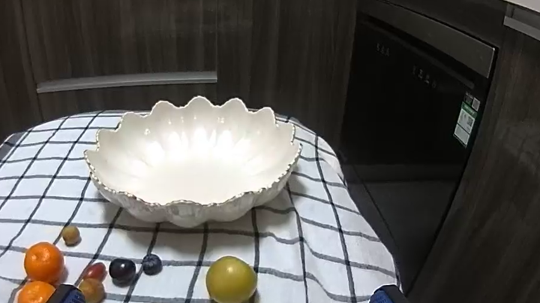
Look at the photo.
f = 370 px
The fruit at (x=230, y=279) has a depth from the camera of 325 mm.
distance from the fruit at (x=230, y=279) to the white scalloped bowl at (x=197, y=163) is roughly 258 mm
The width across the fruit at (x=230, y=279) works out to 46 mm.
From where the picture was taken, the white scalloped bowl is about 552 mm away.
